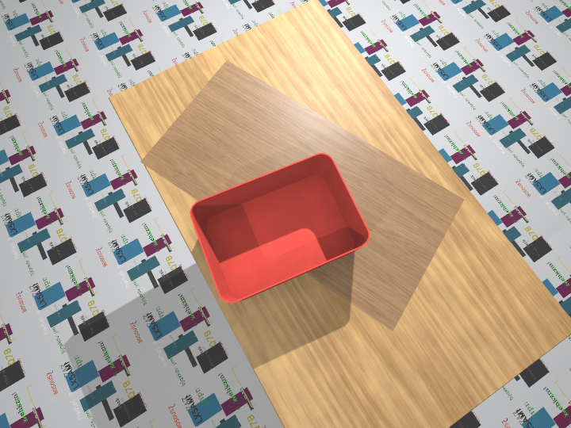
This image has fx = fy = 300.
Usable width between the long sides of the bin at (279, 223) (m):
0.164 metres
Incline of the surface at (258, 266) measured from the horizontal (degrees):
0°
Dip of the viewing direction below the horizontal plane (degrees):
76°
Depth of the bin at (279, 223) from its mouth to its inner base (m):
0.094 metres
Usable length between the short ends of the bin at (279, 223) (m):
0.243 metres
